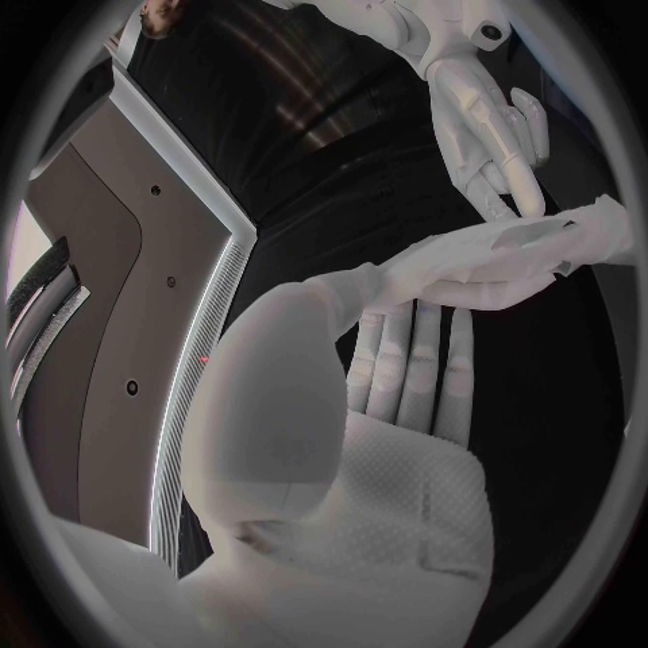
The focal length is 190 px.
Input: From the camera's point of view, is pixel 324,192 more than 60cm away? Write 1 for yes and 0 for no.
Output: 1
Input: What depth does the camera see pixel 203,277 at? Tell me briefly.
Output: I'd say 124cm.
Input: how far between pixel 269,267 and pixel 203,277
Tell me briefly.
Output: That's roughly 56cm.
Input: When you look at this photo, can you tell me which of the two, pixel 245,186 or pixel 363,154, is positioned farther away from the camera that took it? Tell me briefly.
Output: The farther one is pixel 245,186.
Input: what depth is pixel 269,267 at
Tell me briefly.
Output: Estimated at 129cm.
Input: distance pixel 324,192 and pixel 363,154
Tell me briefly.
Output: My estimate is 36cm.
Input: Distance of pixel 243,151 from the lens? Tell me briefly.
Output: That's 105cm.
